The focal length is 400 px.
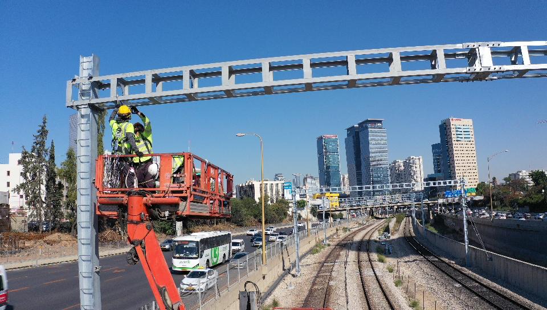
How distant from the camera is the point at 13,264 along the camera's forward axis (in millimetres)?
33719

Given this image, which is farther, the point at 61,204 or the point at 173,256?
the point at 61,204

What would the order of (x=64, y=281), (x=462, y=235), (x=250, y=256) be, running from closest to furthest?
(x=250, y=256)
(x=64, y=281)
(x=462, y=235)

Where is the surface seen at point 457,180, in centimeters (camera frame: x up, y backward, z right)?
(-262, -4028, 1863)

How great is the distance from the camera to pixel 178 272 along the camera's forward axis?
30.1 metres

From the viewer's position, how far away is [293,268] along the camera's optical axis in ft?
111

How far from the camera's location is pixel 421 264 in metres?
35.9

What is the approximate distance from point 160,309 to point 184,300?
3148 millimetres

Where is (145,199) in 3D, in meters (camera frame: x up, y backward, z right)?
(-0.89, -8.05, -2.60)

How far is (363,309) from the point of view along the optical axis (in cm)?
2030

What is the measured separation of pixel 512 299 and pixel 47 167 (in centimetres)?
5908

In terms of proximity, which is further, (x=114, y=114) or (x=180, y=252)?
(x=180, y=252)

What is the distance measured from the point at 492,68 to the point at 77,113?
342 inches

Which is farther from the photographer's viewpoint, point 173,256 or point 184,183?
point 173,256

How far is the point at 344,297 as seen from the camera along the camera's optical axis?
75.8ft

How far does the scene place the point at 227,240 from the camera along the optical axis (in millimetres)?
36656

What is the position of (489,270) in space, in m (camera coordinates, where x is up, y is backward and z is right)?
(-8.36, -28.89, 15.63)

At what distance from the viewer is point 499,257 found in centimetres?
2656

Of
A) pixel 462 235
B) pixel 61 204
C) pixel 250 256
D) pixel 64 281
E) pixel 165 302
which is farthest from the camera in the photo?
pixel 462 235

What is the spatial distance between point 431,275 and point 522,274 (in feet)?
25.7

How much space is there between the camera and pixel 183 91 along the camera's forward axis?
8305 mm

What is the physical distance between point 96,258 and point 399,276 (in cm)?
2693

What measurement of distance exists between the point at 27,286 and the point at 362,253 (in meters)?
33.3
